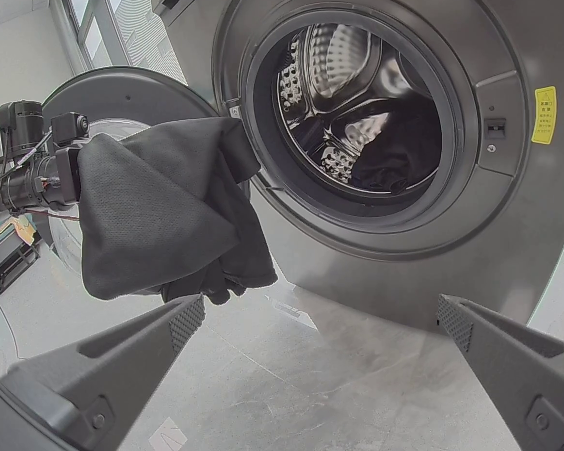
How far does the camera sit from the spot at pixel 335,402 in cm? No need to be exact. Leave out the unit.
47
Estimate the real-world distance between the spot at pixel 469,58 and the spot at pixel 405,203. (Unit: cm) No need to be exact. Leave out the unit.
22
Determine the distance from the spot at pixel 517,270 to the spot at pixel 518,56. (Unit: cm) No need to be exact. Leave out the unit.
27
For the spot at pixel 517,270 and the spot at pixel 518,56, which is farther from the camera?
spot at pixel 517,270
Which is closer: the spot at pixel 332,90, the spot at pixel 469,58?
spot at pixel 469,58
What distance is the spot at pixel 447,132 from the camera at in cm? No need to be exact. Leave out the unit.
21
